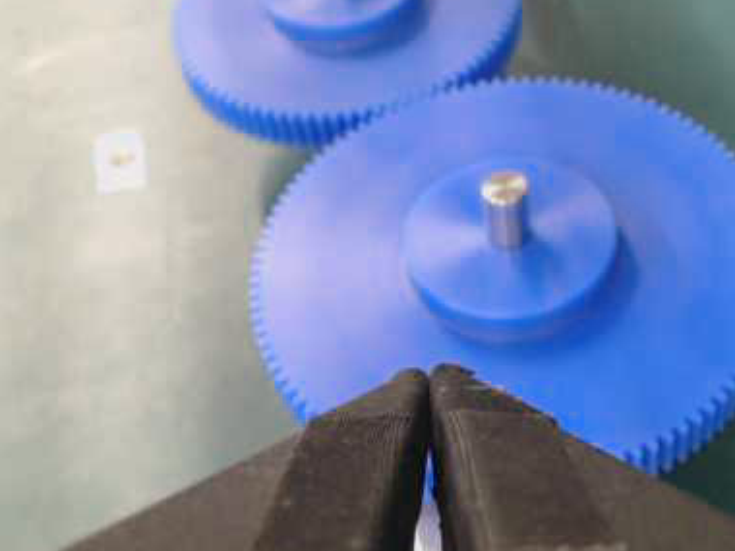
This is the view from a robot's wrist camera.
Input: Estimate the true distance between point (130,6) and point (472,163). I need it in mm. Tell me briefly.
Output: Looks like 225 millimeters.
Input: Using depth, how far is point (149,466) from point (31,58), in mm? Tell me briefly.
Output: Looks like 214 millimeters.
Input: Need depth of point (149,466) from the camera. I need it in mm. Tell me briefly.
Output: 387 millimeters from the camera.
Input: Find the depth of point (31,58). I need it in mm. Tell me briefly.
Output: Its depth is about 528 millimeters.
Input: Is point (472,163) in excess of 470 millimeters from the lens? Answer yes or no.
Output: No
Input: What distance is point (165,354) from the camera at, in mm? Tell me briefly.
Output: Its depth is about 415 millimeters.
